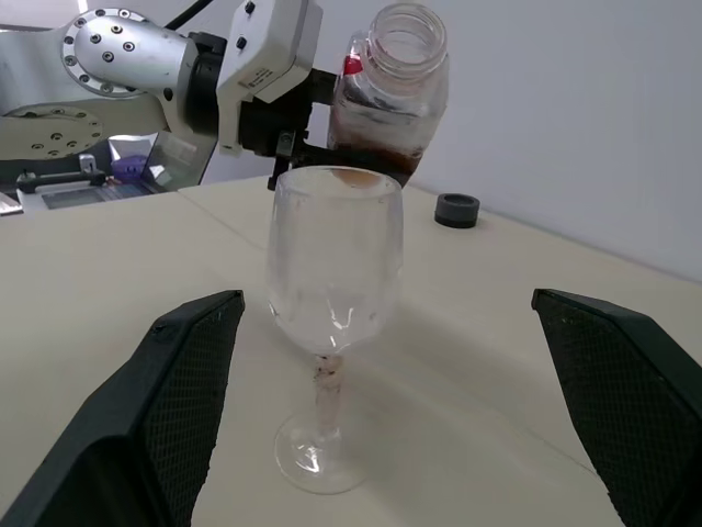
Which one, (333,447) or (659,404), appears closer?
(659,404)

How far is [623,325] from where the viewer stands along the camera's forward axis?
0.07 metres

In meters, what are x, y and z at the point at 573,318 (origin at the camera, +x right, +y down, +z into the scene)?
(0.045, 0.011, 0.086)

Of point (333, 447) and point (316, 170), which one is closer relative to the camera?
point (316, 170)

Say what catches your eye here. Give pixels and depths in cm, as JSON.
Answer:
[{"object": "little reddish-brown drink", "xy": [373, 142], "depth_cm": 22.2}]

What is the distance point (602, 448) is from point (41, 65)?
29.4 cm

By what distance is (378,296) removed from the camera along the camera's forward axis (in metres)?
0.20

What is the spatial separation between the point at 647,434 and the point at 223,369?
74 millimetres

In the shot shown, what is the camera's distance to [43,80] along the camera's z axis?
0.23 metres

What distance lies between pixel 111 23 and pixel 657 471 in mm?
295

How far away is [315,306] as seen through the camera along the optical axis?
0.631 feet

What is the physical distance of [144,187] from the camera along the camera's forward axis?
1.04 meters

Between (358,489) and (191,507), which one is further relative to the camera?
(358,489)

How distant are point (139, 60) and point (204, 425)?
227mm

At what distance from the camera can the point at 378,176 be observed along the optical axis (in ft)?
0.62

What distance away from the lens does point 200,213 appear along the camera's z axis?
0.62 metres

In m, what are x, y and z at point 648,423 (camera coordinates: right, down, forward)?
(0.046, 0.024, 0.065)

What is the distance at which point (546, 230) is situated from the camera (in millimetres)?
665
